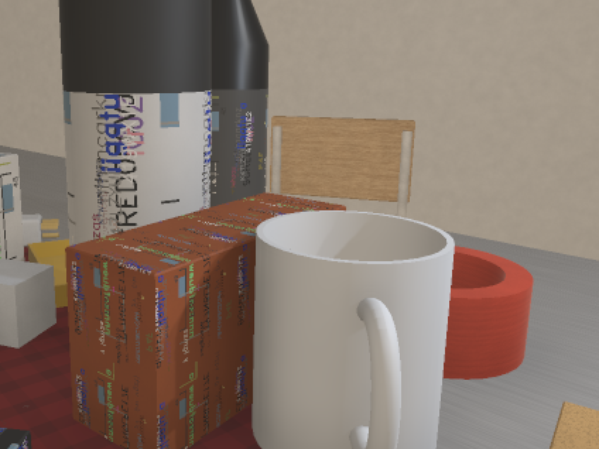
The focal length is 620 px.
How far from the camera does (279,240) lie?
30.8cm

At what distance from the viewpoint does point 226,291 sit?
0.287m

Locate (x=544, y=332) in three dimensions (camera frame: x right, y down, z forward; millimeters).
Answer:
(157, 70, 439)

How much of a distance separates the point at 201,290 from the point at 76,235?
0.388ft

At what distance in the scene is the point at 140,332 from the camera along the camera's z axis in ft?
0.836

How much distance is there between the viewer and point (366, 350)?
0.826 ft

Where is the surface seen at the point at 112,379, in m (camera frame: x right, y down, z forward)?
(-0.084, 0.069, 0.272)

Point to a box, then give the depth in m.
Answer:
[168,325], 0.256 m

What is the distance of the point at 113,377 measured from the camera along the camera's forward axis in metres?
0.271

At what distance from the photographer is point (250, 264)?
0.985 feet

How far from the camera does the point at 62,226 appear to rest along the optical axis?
0.630m

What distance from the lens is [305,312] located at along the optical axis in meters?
0.253
